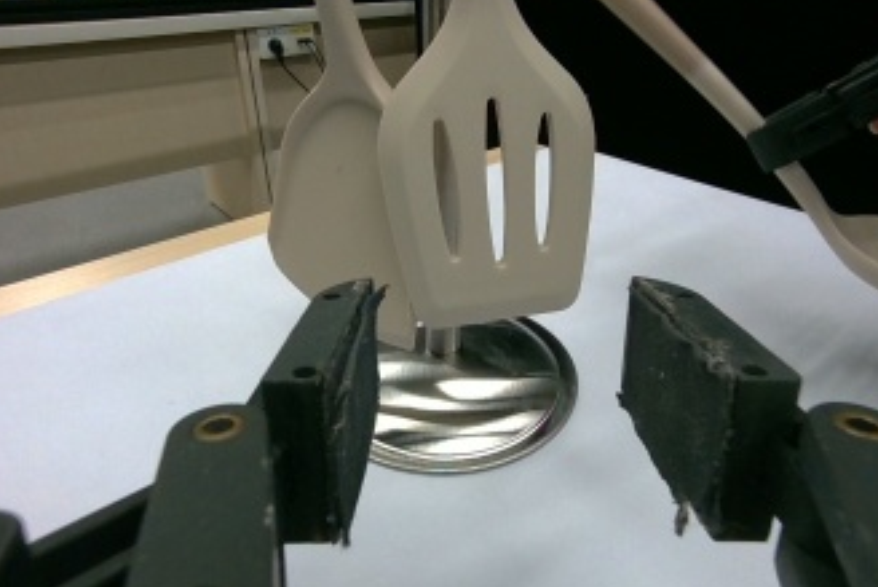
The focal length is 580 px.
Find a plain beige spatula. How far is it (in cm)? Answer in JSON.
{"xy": [485, 65], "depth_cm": 18.1}
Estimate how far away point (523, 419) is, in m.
0.287
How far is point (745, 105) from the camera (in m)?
0.301
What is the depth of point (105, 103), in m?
1.249
